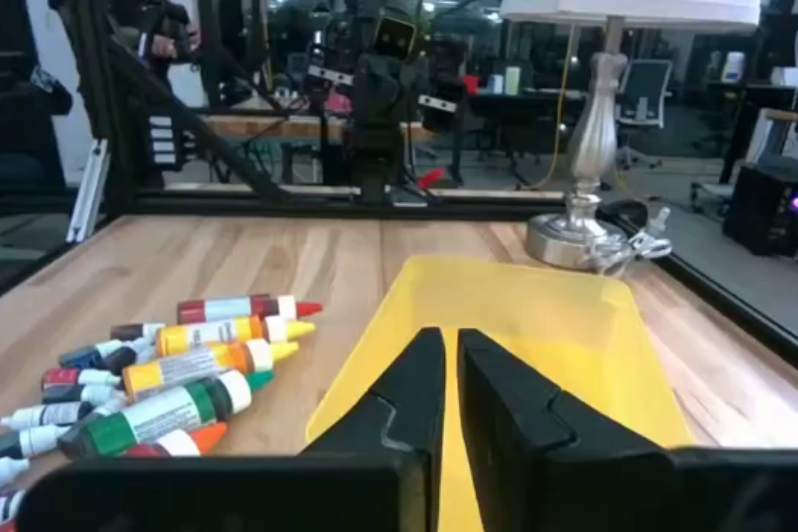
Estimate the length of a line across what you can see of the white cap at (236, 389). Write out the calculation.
Actual span ≈ 2.6 cm
Endpoints: (229, 372), (245, 408)
Apparent span = √((245 − 229)² + (408 − 372)²) = 39 px
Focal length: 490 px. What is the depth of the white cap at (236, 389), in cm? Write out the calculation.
Depth = focal length × actual span ÷ apparent span = 490 × 2.6 ÷ 39 = 32.7 cm
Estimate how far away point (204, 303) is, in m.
0.414
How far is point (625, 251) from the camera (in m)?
0.570
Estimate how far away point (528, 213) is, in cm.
77.3
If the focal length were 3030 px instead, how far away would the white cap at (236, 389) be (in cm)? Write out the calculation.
Depth = focal length × actual span ÷ apparent span = 3030 × 2.6 ÷ 39 = 202.0 cm
